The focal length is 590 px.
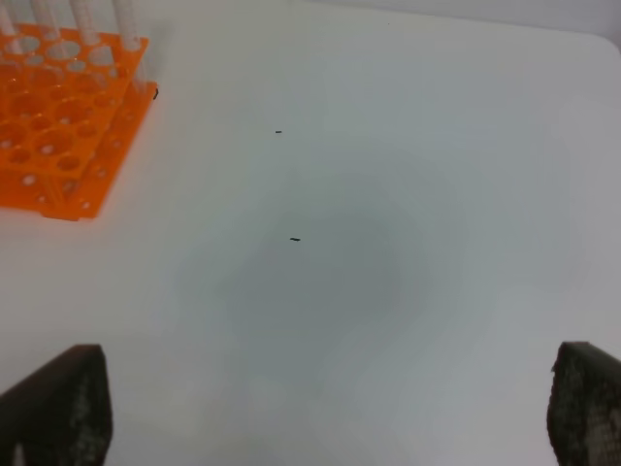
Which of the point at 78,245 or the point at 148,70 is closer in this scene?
the point at 78,245

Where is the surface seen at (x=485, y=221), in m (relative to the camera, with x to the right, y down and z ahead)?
(0.141, -0.010, 0.484)

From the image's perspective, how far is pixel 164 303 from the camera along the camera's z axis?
42.0cm

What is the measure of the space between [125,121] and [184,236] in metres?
0.125

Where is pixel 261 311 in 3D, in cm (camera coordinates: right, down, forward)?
(-3.6, 5.5, 42.0)

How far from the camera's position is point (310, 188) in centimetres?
49.9

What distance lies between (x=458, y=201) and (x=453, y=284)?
0.087 meters

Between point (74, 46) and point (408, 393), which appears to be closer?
point (408, 393)

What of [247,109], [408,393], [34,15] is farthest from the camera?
[247,109]

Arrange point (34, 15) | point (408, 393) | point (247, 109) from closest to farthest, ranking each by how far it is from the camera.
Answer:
point (408, 393) < point (34, 15) < point (247, 109)

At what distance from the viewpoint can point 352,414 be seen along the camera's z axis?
1.231 ft

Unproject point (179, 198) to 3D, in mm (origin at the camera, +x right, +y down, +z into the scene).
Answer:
(-109, -29, 484)

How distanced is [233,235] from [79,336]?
0.433ft

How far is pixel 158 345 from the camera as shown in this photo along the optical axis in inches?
15.72

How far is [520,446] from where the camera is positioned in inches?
14.48

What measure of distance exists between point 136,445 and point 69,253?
160mm

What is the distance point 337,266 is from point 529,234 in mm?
160

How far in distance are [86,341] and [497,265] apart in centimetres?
30.2

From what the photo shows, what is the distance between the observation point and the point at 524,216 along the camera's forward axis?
48.9cm

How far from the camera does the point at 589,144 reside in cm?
55.1

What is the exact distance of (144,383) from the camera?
381 millimetres

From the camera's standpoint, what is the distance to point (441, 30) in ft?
2.171
